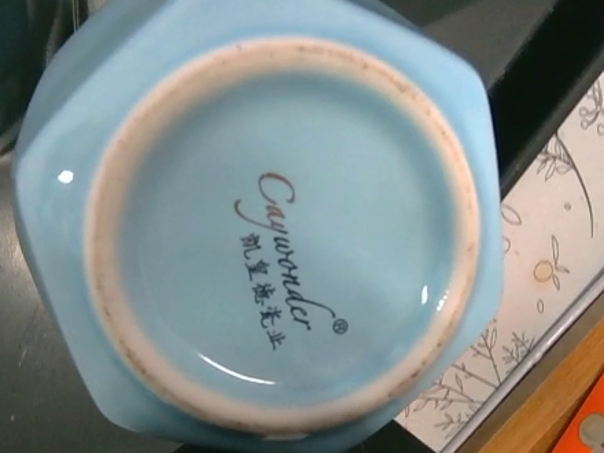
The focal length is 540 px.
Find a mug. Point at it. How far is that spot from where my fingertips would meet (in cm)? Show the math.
Where the fingertips would meet: at (307, 377), depth ≈ 14.9 cm
Mug: at (258, 220), depth ≈ 6.2 cm
Ahead = object depth − fingertip depth = 6.2 − 14.9 = -8.7 cm
Right of the fingertips ≈ -0.5 cm
Down from the fingertips ≈ -2.9 cm
Straight-line distance = √(ahead² + right² + down²) = √((-8.7)² + (-0.5)² + (-2.9)²) = 9.2 cm
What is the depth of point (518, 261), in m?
0.20
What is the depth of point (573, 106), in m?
0.16
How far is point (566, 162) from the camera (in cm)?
19.4
